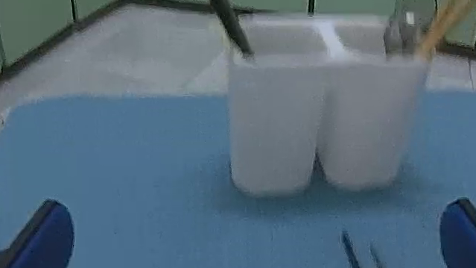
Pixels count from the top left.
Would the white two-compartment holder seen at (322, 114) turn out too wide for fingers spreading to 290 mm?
No.
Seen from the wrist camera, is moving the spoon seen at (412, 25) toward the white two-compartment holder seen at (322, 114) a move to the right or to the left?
Left.
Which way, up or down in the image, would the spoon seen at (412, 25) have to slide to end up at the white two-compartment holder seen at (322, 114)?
Down.
